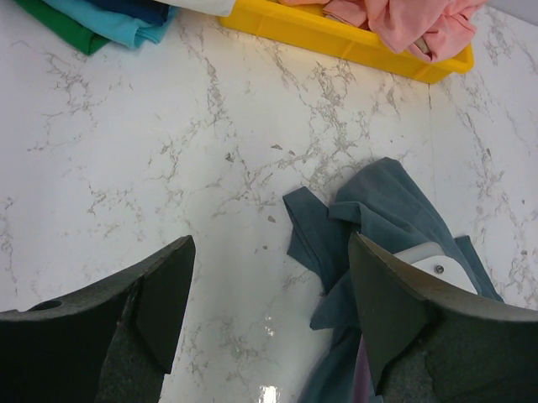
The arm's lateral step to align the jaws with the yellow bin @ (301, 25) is 3.7 cm right.
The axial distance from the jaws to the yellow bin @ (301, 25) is 35.0 cm.
